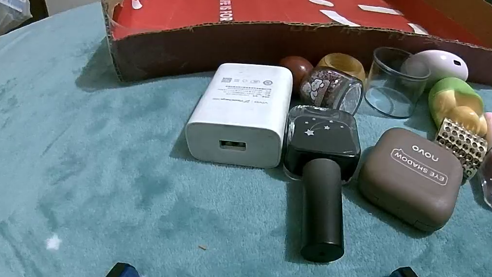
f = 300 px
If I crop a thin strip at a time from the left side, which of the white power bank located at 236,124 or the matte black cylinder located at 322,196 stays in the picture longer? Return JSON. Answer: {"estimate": "the matte black cylinder"}
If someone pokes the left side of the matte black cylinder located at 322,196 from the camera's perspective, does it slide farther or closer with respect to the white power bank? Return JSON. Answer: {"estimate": "farther"}
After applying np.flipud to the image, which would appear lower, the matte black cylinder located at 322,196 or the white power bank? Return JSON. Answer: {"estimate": "the white power bank"}
